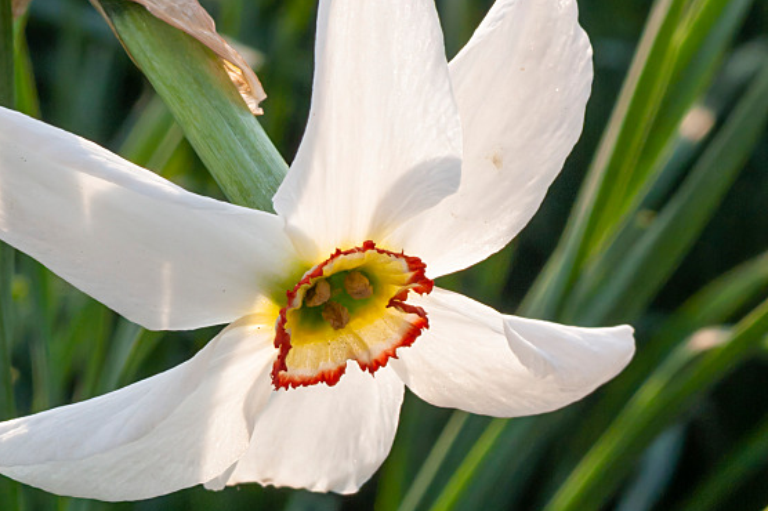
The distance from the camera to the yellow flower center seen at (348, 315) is 15.4cm.
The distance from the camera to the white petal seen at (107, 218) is 13.5cm.
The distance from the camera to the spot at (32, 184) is 13.4cm.
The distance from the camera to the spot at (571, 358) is 14.1cm.
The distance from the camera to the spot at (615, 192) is 21.8cm.
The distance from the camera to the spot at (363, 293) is 15.3cm.
